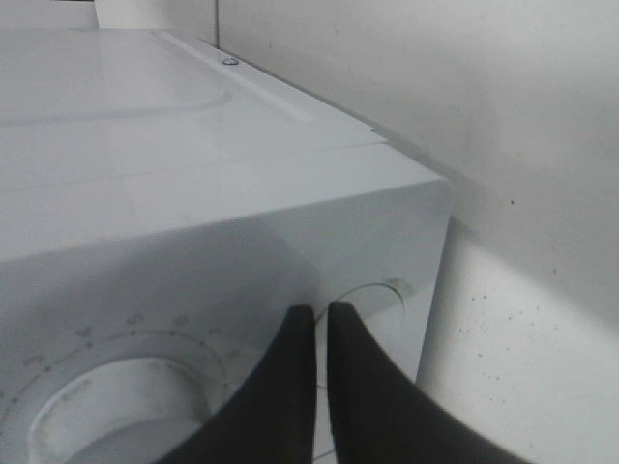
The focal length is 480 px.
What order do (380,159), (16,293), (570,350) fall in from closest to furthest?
(16,293) → (570,350) → (380,159)

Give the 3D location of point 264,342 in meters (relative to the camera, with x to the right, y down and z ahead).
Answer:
(-0.011, 0.032, 0.119)

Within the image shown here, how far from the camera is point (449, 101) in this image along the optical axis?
150mm

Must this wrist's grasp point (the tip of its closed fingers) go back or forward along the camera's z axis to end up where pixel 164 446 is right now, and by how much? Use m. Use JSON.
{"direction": "back", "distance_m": 0.024}

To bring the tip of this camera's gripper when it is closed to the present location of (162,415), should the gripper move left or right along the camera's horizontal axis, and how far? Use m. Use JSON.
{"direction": "left", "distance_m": 0.029}

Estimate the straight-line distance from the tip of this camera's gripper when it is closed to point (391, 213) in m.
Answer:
0.038

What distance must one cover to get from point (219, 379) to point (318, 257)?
3.8 cm

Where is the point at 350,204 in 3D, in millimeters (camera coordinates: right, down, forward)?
(10, -2, 118)

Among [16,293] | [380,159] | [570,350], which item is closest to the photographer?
[16,293]

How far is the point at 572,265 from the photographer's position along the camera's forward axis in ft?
0.392

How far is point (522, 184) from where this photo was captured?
0.425 ft

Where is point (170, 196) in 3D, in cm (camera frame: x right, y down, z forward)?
(-3.1, -0.4, 10.9)

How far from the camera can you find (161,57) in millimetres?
239

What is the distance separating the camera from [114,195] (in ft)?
0.346

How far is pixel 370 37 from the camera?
18.1 centimetres

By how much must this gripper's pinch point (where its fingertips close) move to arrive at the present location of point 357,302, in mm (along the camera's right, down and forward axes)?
(12, -8, 10)

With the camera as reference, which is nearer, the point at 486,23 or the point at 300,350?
the point at 300,350

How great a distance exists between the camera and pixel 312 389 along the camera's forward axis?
0.261ft

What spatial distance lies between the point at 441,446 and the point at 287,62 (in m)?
0.209

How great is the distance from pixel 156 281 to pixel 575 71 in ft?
0.346

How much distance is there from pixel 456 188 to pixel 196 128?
83 mm

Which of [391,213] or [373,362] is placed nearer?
[373,362]

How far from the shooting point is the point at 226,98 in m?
0.188

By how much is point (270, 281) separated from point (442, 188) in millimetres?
55

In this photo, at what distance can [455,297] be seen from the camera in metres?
0.156

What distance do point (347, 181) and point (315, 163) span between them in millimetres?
14
